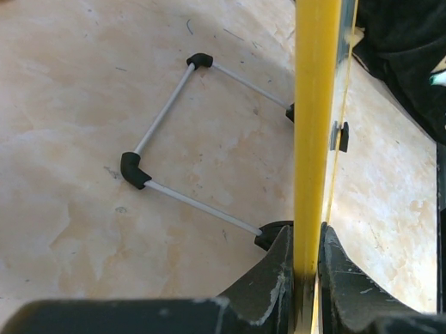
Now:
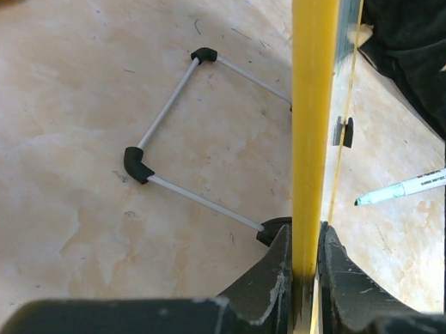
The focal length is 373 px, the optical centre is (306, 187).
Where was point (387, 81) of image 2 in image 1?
[379, 83]
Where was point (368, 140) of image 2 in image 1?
[360, 140]
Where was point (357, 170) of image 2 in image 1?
[350, 170]
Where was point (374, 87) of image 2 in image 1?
[365, 88]
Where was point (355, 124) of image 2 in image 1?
[349, 124]
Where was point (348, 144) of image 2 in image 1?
[344, 146]
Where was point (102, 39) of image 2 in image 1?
[94, 38]
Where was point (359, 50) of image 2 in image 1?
[352, 52]
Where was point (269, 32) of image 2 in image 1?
[261, 33]
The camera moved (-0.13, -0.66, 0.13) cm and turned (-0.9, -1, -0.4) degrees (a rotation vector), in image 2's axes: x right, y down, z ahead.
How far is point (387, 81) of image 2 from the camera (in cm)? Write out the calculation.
Match in image 1: (379, 83)
Lens distortion: small
Without the rotation = (379, 83) rotated by (0.9, 1, 0.4) degrees = (387, 77)
Parallax in y = 77 − 81 = -4 px, too small to triangulate
Estimated depth ≈ 58.9 cm
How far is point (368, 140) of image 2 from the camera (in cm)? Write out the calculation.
Match in image 1: (360, 140)
Lens distortion: small
Without the rotation = (360, 140) rotated by (0.9, 1, 0.4) degrees = (367, 134)
Parallax in y = 134 − 140 = -6 px, too small to triangulate
Estimated depth ≈ 45.4 cm
